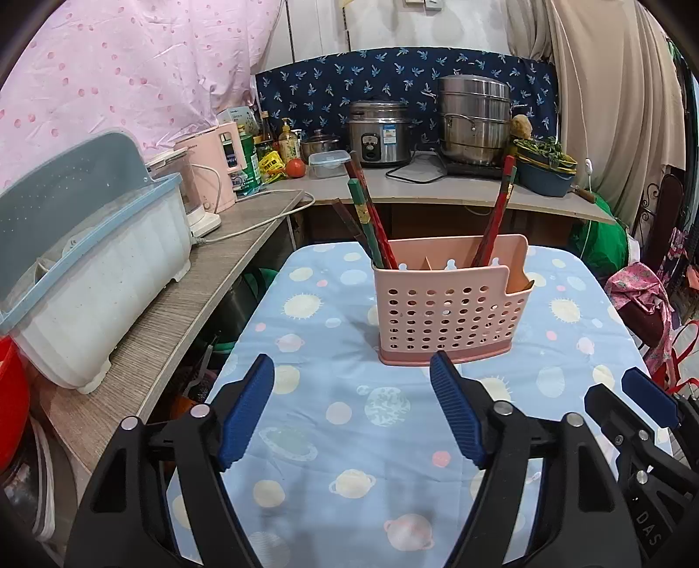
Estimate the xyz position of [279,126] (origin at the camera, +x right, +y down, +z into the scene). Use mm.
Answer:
(-321, -711, 1037)

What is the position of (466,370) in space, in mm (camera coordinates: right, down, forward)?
(146, 109, 304)

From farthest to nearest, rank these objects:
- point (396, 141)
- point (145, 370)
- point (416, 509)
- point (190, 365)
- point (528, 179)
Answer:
point (396, 141) → point (528, 179) → point (190, 365) → point (145, 370) → point (416, 509)

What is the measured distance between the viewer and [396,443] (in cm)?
24.8

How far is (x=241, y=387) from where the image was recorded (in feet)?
0.275

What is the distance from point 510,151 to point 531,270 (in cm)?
59.9

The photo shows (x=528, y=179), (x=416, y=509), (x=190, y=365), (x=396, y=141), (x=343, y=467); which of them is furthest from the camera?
(x=396, y=141)

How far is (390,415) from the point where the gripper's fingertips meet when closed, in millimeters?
191

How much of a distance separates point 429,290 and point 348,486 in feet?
0.713

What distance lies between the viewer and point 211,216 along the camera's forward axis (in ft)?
1.963

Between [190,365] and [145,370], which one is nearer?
[145,370]

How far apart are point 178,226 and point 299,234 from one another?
0.556m

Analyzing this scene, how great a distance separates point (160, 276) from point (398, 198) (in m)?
0.597

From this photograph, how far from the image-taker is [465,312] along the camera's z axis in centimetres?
26.9

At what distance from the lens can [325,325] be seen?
40.1cm

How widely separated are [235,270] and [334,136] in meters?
0.890

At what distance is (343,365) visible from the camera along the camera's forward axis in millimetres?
341

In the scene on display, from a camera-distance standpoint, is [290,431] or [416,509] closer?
[416,509]

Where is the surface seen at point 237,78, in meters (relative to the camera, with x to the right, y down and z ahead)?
(-0.493, -0.894, 0.841)

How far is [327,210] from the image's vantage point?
2.862 feet

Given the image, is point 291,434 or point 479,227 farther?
point 479,227

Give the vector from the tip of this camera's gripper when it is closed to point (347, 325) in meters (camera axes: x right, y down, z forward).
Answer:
(-0.005, 0.028, 0.268)

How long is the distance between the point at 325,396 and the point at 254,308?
0.484 m

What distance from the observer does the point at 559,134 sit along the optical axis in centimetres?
79.1

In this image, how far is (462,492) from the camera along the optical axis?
18.9cm

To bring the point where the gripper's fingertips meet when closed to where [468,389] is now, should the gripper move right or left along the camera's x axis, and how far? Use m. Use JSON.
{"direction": "right", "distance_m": 0.043}

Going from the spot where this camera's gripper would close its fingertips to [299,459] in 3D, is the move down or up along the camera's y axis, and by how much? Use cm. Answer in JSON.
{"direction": "down", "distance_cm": 15.6}
